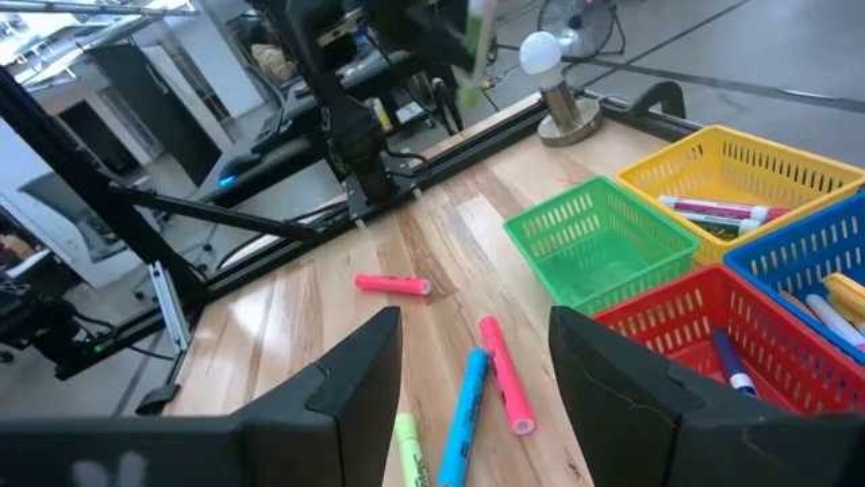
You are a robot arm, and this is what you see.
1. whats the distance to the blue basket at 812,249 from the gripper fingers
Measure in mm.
roughly 313 millimeters
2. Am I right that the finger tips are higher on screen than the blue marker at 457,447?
yes
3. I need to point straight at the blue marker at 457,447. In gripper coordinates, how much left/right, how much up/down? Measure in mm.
6 millimeters right, 194 millimeters down
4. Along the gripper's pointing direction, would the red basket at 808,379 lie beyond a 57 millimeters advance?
yes
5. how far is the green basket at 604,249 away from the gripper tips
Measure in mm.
roughly 366 millimeters
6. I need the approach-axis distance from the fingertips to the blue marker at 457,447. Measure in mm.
roughly 151 millimeters
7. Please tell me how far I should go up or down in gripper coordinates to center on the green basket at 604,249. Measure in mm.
102 millimeters down
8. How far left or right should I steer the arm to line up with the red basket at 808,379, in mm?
201 millimeters right
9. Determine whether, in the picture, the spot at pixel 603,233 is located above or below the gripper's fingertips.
above
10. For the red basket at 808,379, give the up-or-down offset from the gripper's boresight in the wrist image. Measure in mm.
101 millimeters down
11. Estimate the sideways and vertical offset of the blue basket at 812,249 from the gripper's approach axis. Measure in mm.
249 millimeters right, 52 millimeters down
